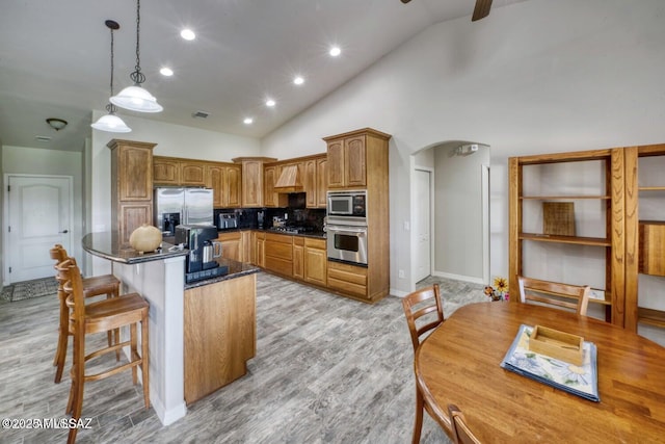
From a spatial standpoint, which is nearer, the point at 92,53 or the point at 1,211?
the point at 92,53

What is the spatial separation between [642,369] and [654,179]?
2.43m

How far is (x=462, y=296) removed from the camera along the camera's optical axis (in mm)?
4410

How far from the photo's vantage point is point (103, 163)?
4746mm

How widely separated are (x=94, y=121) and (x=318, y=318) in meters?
4.89

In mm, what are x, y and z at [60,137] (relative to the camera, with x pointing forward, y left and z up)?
(5176, 5079, 1573)

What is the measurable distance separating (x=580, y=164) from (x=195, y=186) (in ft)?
19.8

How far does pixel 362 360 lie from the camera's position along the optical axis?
2.69 meters

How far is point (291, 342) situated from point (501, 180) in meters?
3.19

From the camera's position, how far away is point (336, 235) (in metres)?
4.49

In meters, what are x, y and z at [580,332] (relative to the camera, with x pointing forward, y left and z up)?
(1.54, -1.38, -0.61)

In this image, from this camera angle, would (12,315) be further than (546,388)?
Yes

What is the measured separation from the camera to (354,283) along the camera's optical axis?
4254 millimetres

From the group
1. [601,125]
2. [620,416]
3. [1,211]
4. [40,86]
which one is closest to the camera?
[620,416]

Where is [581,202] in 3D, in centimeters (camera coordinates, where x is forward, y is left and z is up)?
(297, -267, 21)

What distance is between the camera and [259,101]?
513 cm

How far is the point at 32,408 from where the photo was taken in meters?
2.08

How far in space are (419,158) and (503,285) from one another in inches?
108

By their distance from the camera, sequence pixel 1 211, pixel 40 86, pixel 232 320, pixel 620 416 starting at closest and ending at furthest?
1. pixel 620 416
2. pixel 232 320
3. pixel 40 86
4. pixel 1 211

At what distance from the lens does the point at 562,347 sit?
4.18 ft

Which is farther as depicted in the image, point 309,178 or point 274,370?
point 309,178

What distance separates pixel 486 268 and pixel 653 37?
348 cm

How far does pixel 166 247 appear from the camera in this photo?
2.12m
